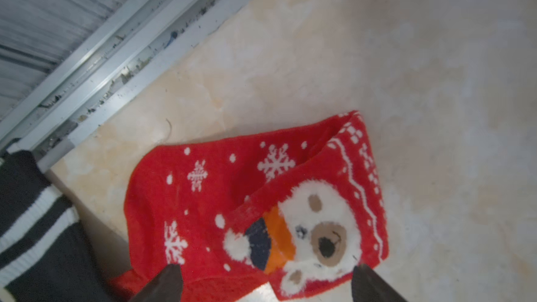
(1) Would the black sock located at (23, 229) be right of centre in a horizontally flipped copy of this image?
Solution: Yes.
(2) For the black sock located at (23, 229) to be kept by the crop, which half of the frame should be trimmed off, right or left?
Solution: Right.
